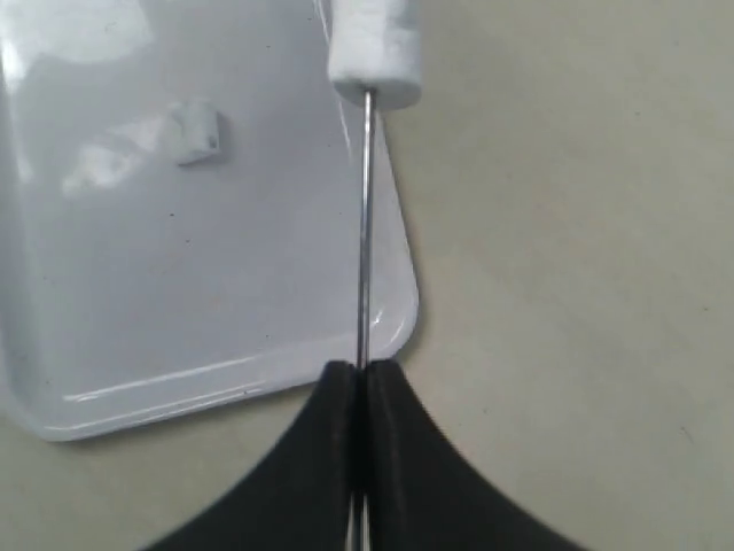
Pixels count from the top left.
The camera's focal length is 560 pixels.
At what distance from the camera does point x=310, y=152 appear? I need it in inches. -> It's about 10.7 in away.
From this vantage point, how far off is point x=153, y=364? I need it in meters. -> Somewhere near 0.258 m.
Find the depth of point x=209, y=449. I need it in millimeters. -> Looks like 263 mm.
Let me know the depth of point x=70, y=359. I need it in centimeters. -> The camera is 25.5 cm from point x=70, y=359.
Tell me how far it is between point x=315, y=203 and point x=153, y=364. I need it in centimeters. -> Around 10.5 cm.
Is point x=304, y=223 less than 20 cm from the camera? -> no
